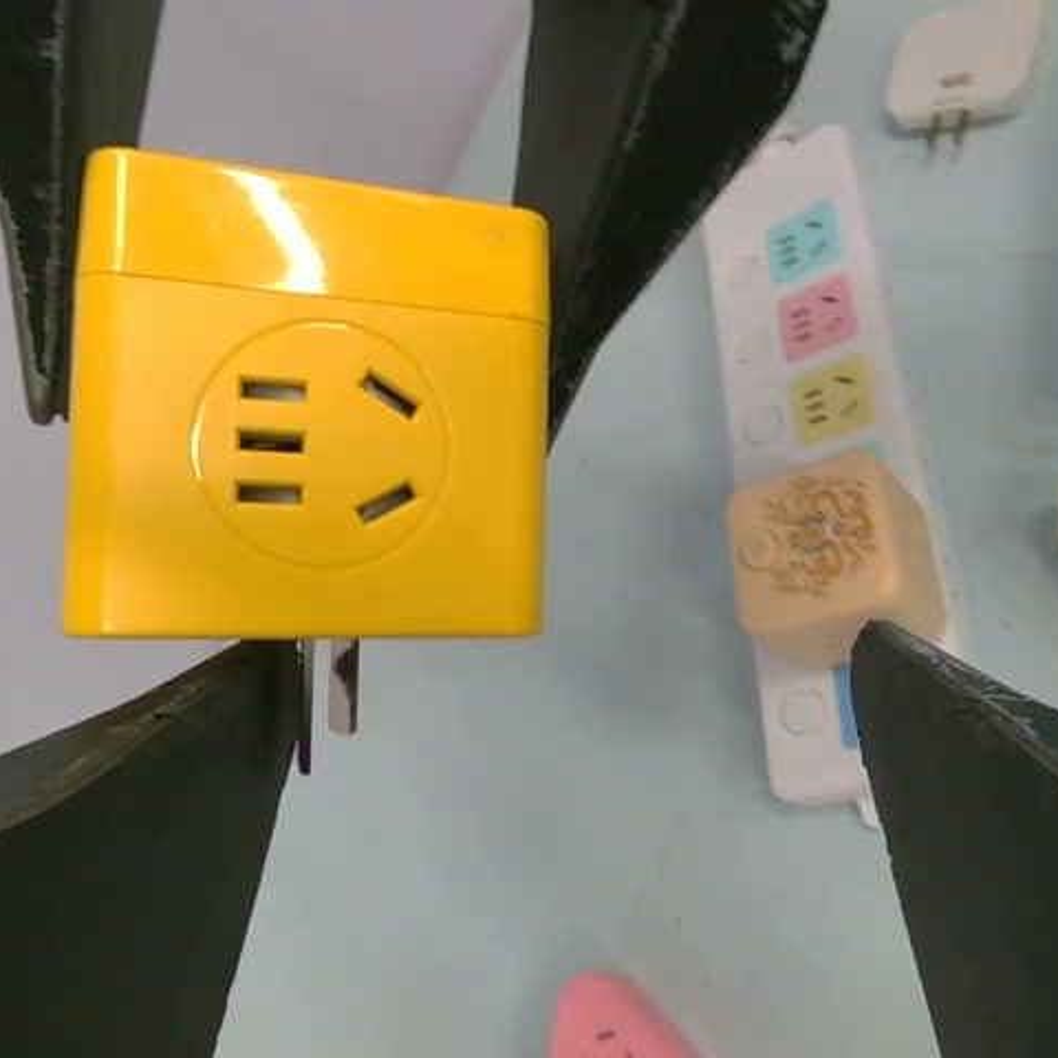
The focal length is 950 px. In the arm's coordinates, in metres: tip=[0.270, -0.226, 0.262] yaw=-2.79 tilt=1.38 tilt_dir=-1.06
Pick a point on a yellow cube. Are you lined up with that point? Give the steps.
Yellow cube: pixel (305, 452)
Spot straight below the gripper: (571, 651)
Error right in the picture: about 0.001 m
Error up in the picture: about 0.010 m
Picture right, in the arm's axes = (cos(yaw), sin(yaw)) = (cos(-2.79), sin(-2.79)) = (-0.939, -0.344)
Picture up, in the arm's axes = (-sin(yaw), cos(yaw)) = (0.344, -0.939)
Move = error right * picture right + error up * picture up = 0.001 * (-0.939, -0.344) + 0.010 * (0.344, -0.939) = (0.003, -0.010) m
New position = tip + move = (0.270, -0.226) + (0.003, -0.010) = (0.273, -0.236) m
Length of the move = sqrt(0.003^2 + (-0.010)^2) = 0.010 m
Lined up (within 0.02 m)? 0.010 < 0.02, so yes
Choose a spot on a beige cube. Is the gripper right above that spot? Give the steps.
Beige cube: pixel (823, 554)
Spot straight below the gripper: (571, 651)
Error right in the picture: about -0.023 m (measured in the arm's xy plane; from this camera angle, the point appears right of the landing spot)
Error up in the picture: about 0.079 m
Picture right, in the arm's axes = (cos(yaw), sin(yaw)) = (cos(-2.79), sin(-2.79)) = (-0.939, -0.344)
Picture up, in the arm's axes = (-sin(yaw), cos(yaw)) = (0.344, -0.939)
Move = error right * picture right + error up * picture up = -0.023 * (-0.939, -0.344) + 0.079 * (0.344, -0.939) = (0.049, -0.066) m
New position = tip + move = (0.270, -0.226) + (0.049, -0.066) = (0.319, -0.292) m
Length of the move = sqrt(0.049^2 + (-0.066)^2) = 0.082 m
Lined up (within 0.02 m)? 0.082 >= 0.02, so no
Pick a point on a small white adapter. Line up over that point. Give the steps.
Small white adapter: pixel (964, 62)
Spot straight below the gripper: (571, 651)
Error right in the picture: about 0.045 m
Error up in the picture: about 0.326 m
Picture right, in the arm's axes = (cos(yaw), sin(yaw)) = (cos(-2.79), sin(-2.79)) = (-0.939, -0.344)
Picture up, in the arm's axes = (-sin(yaw), cos(yaw)) = (0.344, -0.939)
Move = error right * picture right + error up * picture up = 0.045 * (-0.939, -0.344) + 0.326 * (0.344, -0.939) = (0.070, -0.322) m
New position = tip + move = (0.270, -0.226) + (0.070, -0.322) = (0.340, -0.548) m
Length of the move = sqrt(0.070^2 + (-0.322)^2) = 0.330 m
Lined up already (within 0.02 m)? 0.330 >= 0.02, so no
